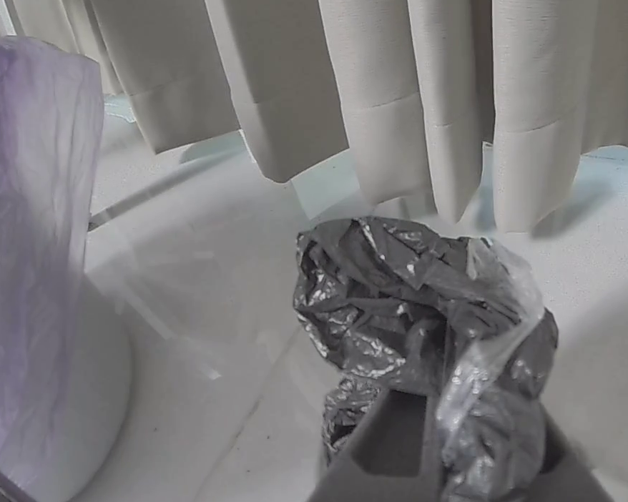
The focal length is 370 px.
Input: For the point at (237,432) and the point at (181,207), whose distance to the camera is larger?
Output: It would be the point at (181,207).
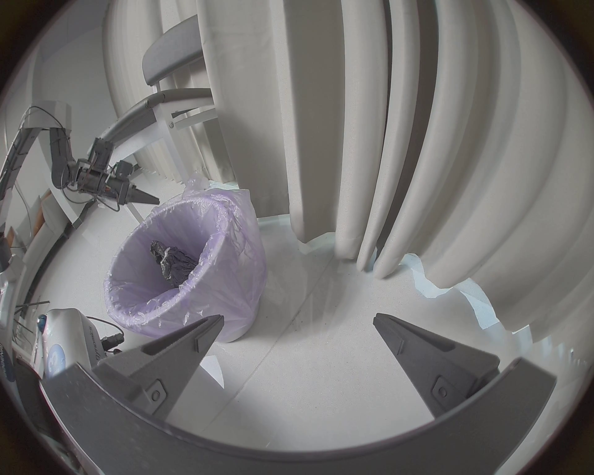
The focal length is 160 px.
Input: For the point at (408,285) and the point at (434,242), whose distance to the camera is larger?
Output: It would be the point at (408,285).
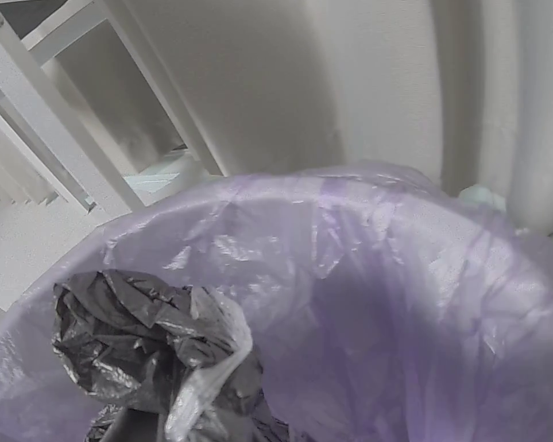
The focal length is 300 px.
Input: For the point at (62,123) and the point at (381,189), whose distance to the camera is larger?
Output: It would be the point at (62,123).
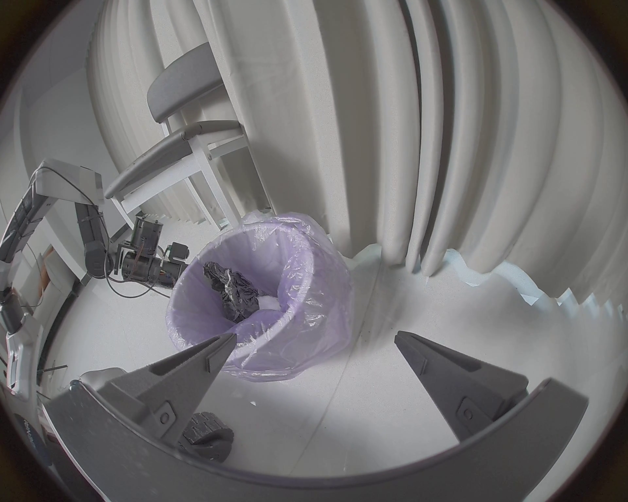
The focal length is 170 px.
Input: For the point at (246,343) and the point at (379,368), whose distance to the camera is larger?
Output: It would be the point at (379,368).
